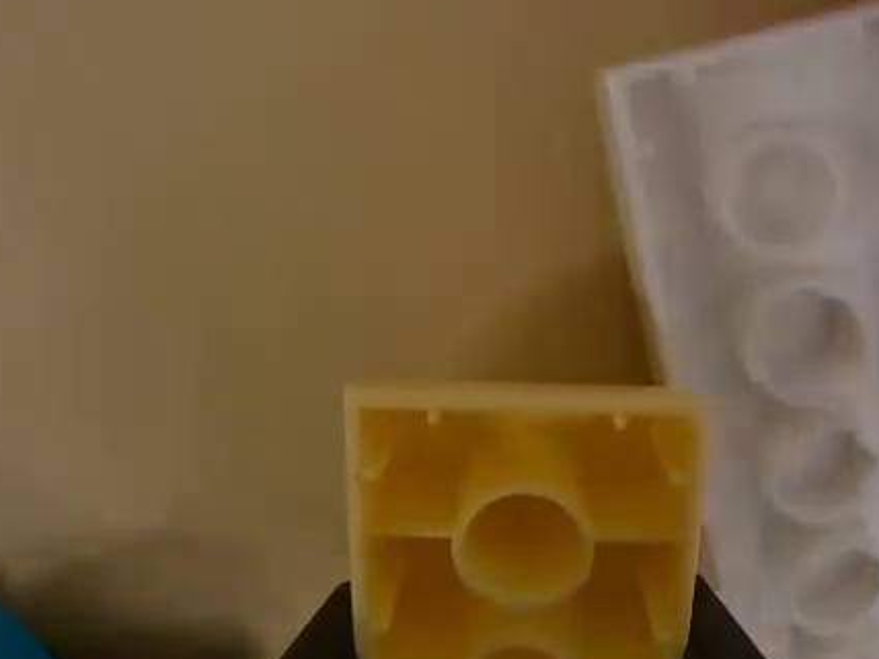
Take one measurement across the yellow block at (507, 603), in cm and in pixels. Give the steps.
Actual span ~ 3.0 cm
Edge pixels: (354, 603), (689, 603)
Span in the image = 689 - 354 = 335 px
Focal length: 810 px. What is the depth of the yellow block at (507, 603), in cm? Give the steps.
Distance from the camera = focal length * actual span / span in the image = 810 * 3.0 / 335 = 7.3 cm
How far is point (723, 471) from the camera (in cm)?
9.5
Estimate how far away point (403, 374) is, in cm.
10.2
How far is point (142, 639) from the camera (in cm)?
11.3
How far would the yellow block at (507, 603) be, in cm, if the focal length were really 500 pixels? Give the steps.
Distance from the camera = focal length * actual span / span in the image = 500 * 3.0 / 335 = 4.5 cm
